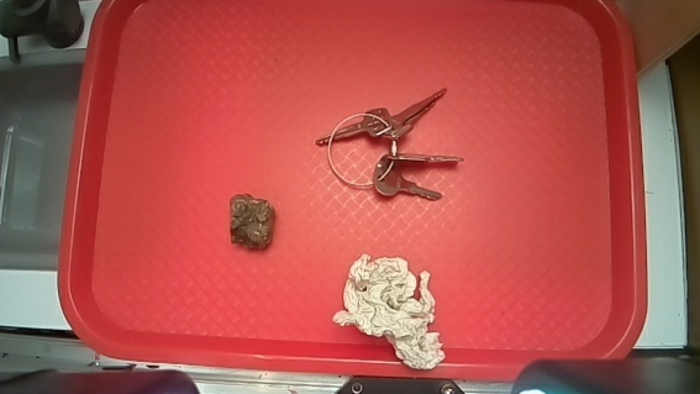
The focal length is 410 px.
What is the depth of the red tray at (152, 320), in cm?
30.1
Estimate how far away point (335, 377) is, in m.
0.286
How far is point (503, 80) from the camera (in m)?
0.302
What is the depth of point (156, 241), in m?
0.300
